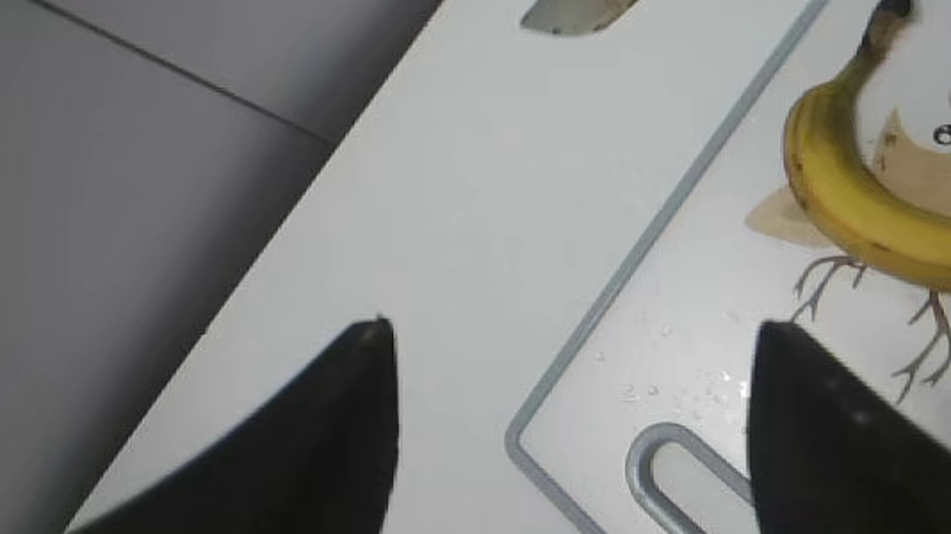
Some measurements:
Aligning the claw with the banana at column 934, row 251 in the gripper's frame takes 14.7 centimetres right and 8.5 centimetres down.
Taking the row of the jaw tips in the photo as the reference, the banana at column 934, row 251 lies above it.
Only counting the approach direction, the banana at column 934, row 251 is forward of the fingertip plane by 21.1 centimetres.
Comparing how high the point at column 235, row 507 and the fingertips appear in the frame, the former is lower.
